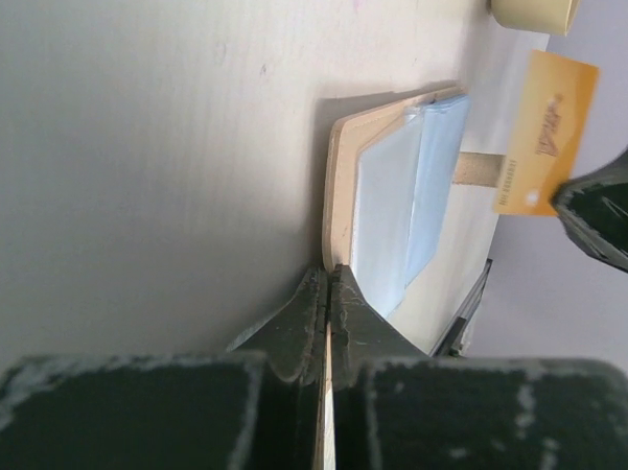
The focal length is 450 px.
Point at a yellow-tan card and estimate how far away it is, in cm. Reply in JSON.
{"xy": [560, 78], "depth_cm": 23.7}
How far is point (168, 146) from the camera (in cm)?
8.2
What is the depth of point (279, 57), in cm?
10.3
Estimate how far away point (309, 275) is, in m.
0.132
